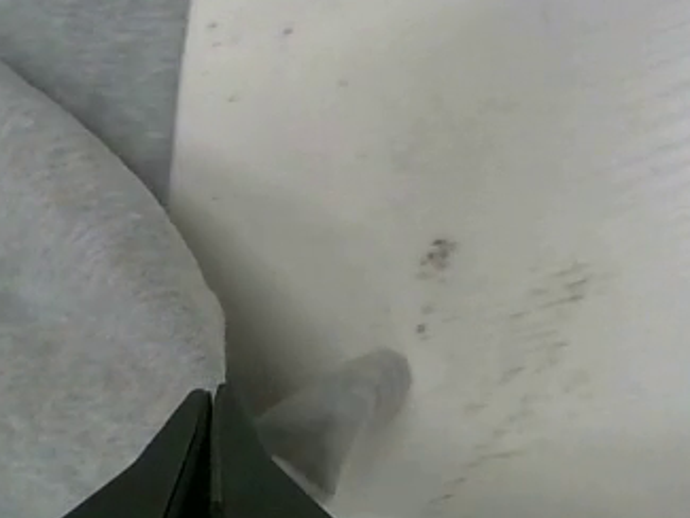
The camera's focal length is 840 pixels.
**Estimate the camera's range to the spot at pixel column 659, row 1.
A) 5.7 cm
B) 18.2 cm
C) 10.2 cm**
B

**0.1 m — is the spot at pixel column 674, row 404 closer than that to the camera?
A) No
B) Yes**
A

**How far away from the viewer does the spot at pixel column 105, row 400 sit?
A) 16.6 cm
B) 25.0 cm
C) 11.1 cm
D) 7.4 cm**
B

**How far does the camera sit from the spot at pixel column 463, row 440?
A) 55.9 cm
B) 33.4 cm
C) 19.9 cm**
C

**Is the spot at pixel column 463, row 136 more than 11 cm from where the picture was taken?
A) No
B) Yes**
B

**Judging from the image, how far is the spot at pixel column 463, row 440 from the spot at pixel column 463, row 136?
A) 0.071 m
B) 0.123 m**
A

